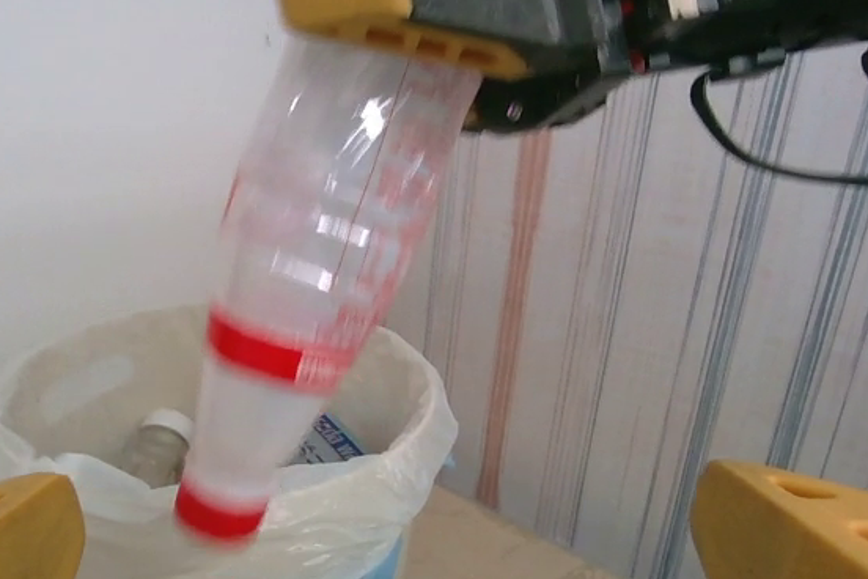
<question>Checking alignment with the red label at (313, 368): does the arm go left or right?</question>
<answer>Left</answer>
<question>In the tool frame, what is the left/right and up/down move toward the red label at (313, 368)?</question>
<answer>20 millimetres to the left and 33 millimetres down</answer>
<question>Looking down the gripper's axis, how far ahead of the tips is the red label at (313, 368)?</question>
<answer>~80 millimetres</answer>
